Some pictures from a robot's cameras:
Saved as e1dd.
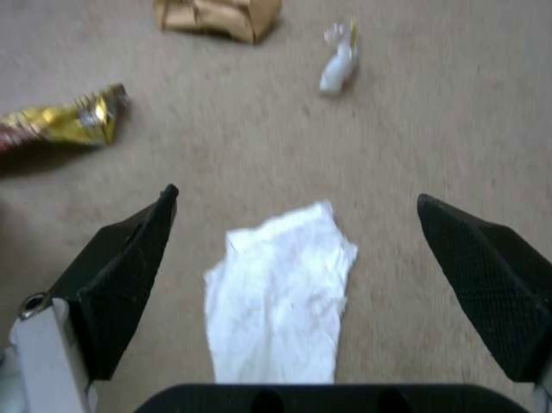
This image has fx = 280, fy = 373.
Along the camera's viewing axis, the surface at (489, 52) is 40.4 cm out.
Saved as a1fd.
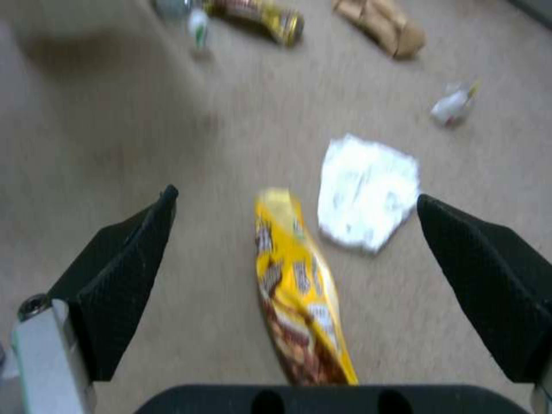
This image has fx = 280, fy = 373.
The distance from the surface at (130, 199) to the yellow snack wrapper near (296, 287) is 17.4 cm.
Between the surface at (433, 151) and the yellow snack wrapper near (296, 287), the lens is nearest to the yellow snack wrapper near (296, 287).
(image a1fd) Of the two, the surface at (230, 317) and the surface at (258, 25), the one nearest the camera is the surface at (230, 317).
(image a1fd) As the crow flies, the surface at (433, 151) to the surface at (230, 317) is 35.9 cm.
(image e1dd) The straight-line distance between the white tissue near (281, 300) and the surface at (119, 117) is 26.9 cm.
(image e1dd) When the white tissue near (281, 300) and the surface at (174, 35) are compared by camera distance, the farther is the surface at (174, 35).
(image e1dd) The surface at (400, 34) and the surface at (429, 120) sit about 15.0 cm from each other.
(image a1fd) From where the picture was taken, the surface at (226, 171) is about 31.4 cm away.
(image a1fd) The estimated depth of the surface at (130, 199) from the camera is 27.2 cm.
